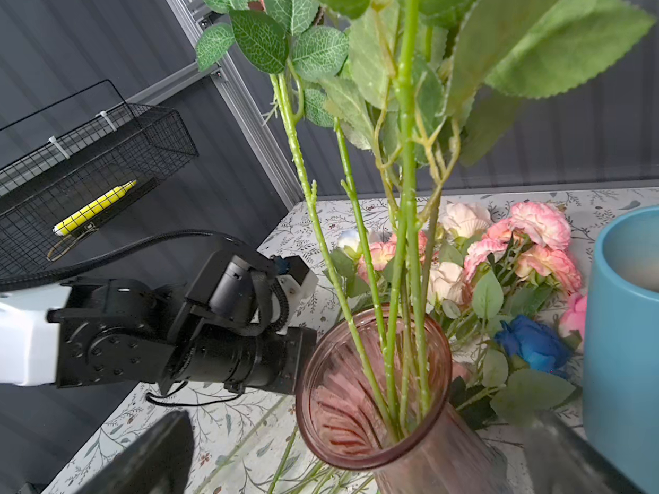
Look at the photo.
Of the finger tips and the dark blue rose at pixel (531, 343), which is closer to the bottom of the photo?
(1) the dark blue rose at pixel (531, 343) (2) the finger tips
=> 2
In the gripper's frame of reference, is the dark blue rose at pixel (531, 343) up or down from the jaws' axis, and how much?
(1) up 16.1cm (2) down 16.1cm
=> 2
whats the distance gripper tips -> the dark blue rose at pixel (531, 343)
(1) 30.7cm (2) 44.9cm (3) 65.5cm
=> 1
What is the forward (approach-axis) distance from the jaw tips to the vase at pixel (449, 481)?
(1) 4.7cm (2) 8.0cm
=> 2
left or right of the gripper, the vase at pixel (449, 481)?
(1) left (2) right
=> 2
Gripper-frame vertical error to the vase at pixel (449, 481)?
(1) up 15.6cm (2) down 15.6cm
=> 2
